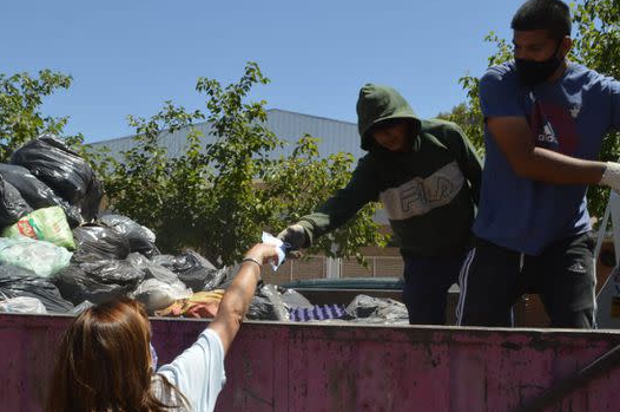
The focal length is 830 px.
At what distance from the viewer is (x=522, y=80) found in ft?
9.15

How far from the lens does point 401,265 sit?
2151 cm

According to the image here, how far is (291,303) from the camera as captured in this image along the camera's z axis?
208 inches

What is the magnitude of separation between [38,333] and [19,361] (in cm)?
13

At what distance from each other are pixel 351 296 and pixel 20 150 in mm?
2697

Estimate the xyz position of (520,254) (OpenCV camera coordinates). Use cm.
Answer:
(71, 16, 287)

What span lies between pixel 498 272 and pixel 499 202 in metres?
0.24

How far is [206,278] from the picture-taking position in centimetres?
539

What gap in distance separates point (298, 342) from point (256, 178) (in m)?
9.91

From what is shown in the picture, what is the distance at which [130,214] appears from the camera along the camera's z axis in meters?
11.8

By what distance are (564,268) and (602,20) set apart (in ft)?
26.4

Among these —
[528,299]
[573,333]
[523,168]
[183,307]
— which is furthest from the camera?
[528,299]

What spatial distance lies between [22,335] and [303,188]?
9440mm

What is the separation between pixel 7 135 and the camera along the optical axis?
1343 cm

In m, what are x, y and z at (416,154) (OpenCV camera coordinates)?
(0.43, -0.21, 3.35)

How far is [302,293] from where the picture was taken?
5.95 meters

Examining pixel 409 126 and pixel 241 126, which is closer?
pixel 409 126

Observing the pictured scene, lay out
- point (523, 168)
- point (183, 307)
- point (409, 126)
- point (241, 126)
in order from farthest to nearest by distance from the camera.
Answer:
point (241, 126)
point (183, 307)
point (409, 126)
point (523, 168)

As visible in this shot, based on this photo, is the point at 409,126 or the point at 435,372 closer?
the point at 435,372

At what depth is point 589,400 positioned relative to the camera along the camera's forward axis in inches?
86.8

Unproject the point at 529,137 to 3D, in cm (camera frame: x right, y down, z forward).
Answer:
(70, -22, 269)

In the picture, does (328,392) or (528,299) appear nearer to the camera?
(328,392)

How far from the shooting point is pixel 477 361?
7.49 feet
